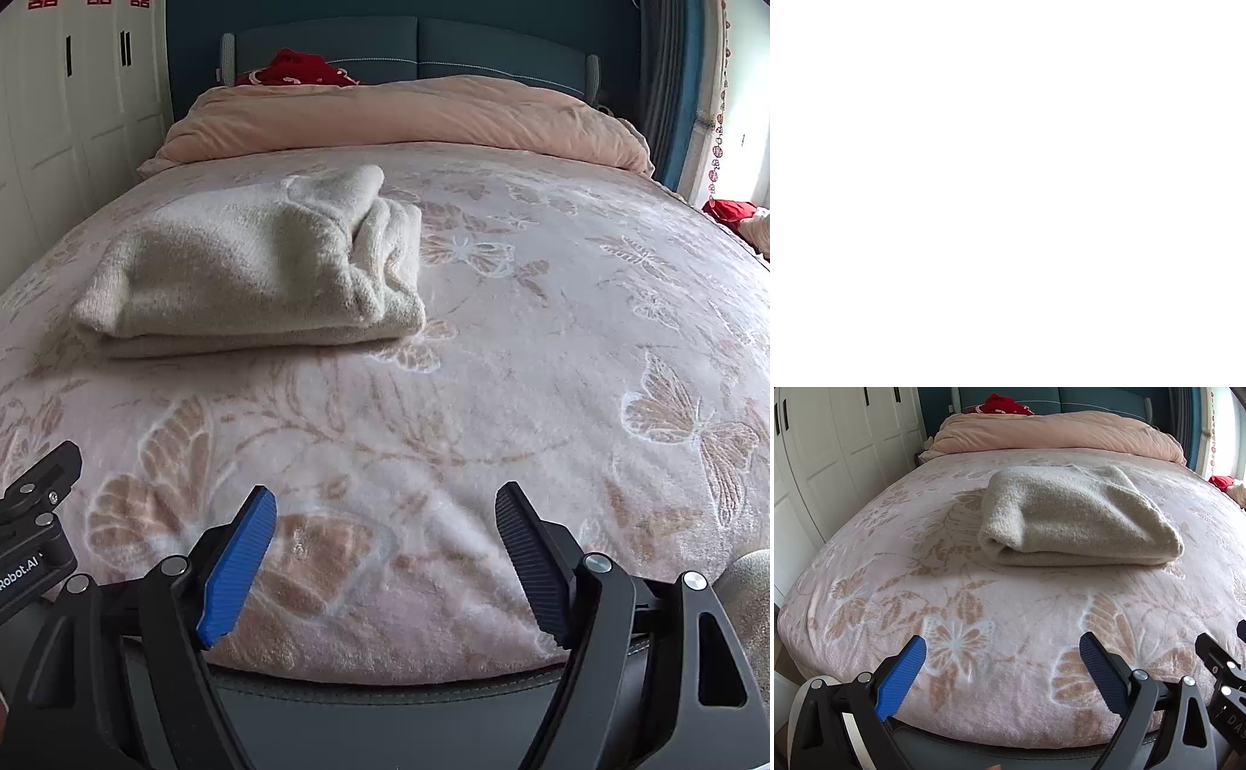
hey which is further back, the pink butterfly blanket at pixel x=970, y=613 or the spot at x=876, y=534 -> The spot at x=876, y=534
I'm trying to figure out if the spot at x=1127, y=522 or the spot at x=908, y=580 is closer to the camera. Which? -> The spot at x=1127, y=522
I'd like the distance from the camera to the spot at x=980, y=730. In centimeters, please. No need to be exact. -> 11 centimeters
